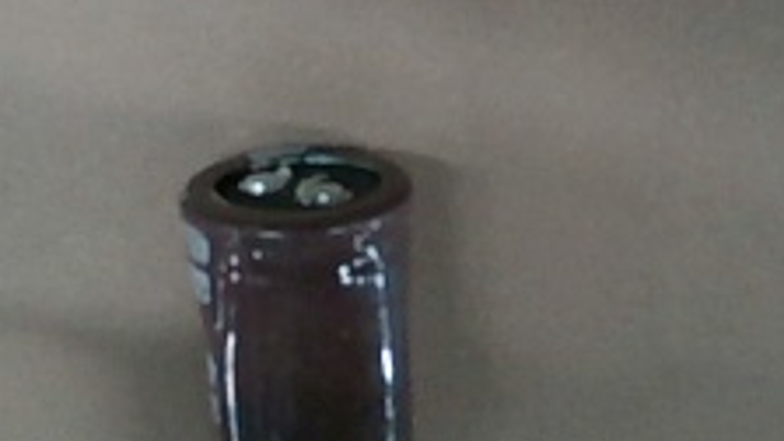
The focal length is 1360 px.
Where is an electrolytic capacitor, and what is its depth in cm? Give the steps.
Location: (309, 407)
Edge pixels: (213, 405), (412, 399)
Size in the image = √((412 − 213)² + (405 − 399)²) = 199 px
Actual size ≈ 2.5 cm
Depth = focal length × actual size ÷ size in the image = 1360 × 2.5 ÷ 199 = 17.1 cm
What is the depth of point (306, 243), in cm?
15.9
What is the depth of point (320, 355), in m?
0.162
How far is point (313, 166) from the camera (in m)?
0.180
